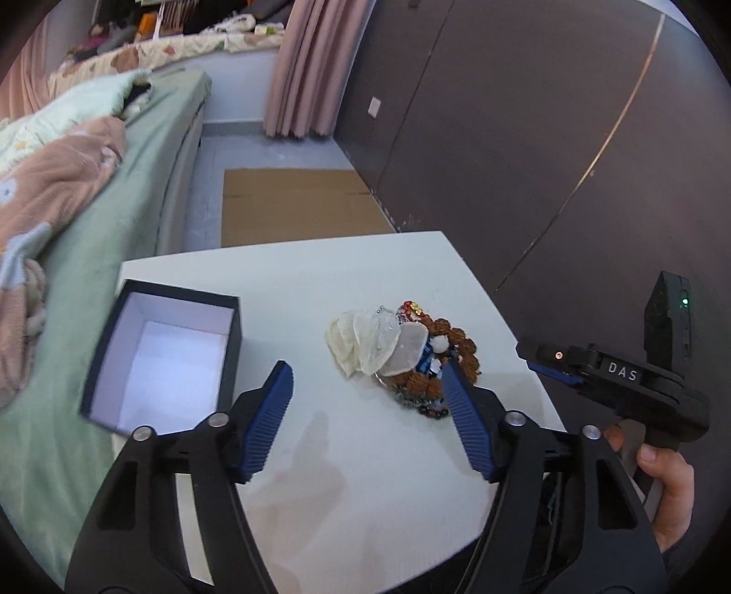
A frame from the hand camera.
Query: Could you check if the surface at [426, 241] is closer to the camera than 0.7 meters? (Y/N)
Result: Y
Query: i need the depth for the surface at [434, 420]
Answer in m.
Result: 0.238 meters
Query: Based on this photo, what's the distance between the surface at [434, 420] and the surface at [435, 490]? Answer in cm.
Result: 6.8 centimeters
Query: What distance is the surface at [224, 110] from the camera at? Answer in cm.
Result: 123.6 centimeters
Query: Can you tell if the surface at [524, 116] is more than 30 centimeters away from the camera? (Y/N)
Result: Y
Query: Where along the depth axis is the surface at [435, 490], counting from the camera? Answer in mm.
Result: 194 millimeters
